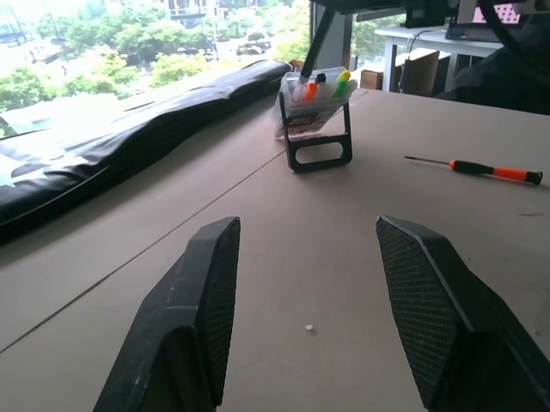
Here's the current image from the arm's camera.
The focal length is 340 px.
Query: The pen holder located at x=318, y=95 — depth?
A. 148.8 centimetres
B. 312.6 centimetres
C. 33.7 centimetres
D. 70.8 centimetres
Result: C
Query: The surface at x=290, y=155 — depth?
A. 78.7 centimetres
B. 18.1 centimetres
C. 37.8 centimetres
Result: C
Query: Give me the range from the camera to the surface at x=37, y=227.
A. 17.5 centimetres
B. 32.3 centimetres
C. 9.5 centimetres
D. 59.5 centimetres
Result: B
